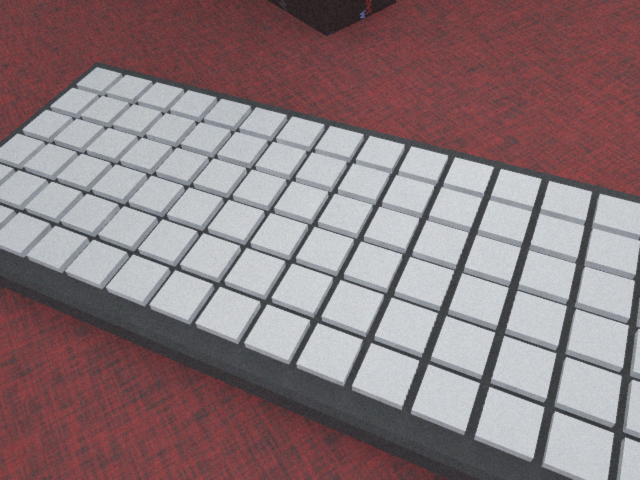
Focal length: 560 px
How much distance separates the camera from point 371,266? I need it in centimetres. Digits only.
20.1

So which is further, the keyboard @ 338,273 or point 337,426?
keyboard @ 338,273

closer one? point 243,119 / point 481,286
point 481,286

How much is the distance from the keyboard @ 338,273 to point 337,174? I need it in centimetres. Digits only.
4.8

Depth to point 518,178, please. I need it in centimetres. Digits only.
22.5

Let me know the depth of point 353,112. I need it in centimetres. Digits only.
28.5

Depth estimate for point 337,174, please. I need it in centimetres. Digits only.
23.2

